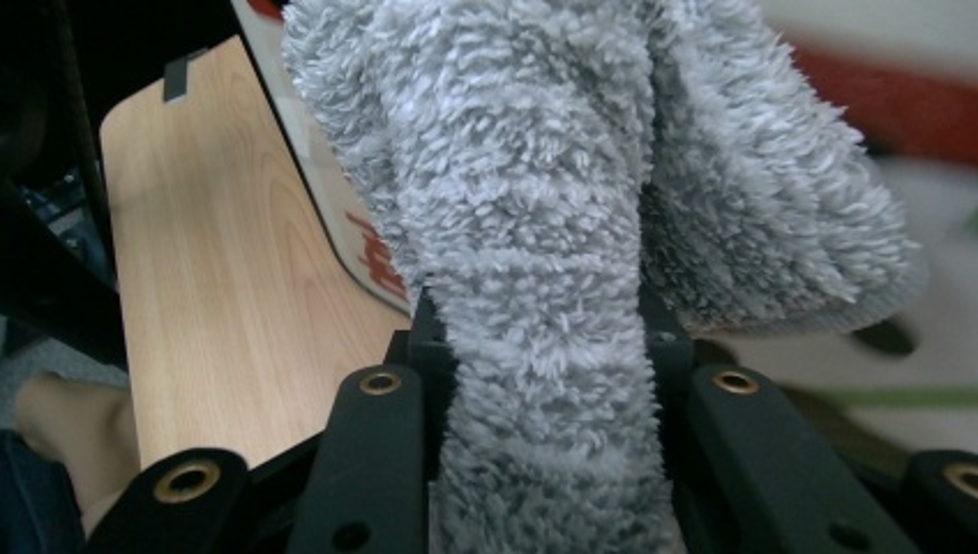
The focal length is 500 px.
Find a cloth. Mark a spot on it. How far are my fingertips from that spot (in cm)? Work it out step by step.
Where the fingertips would meet: pixel (527, 306), depth ≈ 11.2 cm
Cloth: pixel (543, 347), depth ≈ 6.9 cm
Ahead = object depth - fingertip depth = 6.9 - 11.2 = -4.3 cm
Right of the fingertips ≈ -0.1 cm
Down from the fingertips ≈ 0.3 cm
Distance = √(ahead² + right² + down²) = √((-4.3)² + (-0.1)² + 0.3²) = 4.3 cm
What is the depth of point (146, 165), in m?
0.383
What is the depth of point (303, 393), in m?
0.274
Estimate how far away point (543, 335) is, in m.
0.069
